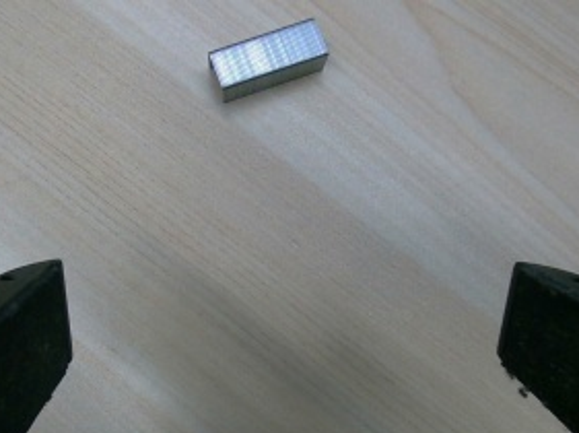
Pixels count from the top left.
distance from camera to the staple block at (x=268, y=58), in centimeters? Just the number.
13.2
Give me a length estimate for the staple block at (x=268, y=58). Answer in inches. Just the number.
1.4
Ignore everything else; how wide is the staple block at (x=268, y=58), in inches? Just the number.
0.6
